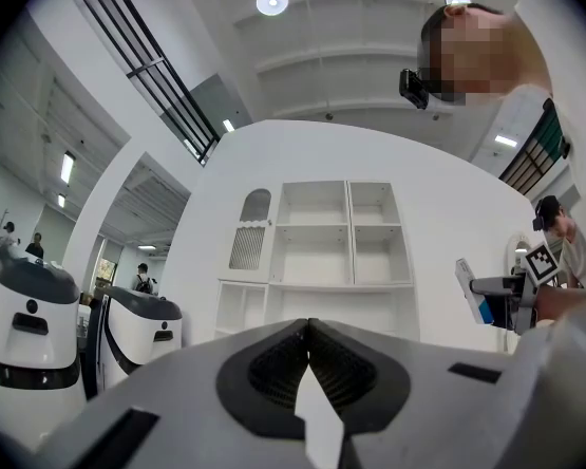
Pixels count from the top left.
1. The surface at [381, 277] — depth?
Estimated at 0.865 m.
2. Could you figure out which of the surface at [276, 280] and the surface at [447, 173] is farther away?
That would be the surface at [447, 173].
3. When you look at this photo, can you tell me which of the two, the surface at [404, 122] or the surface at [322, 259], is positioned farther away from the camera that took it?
It's the surface at [404, 122].
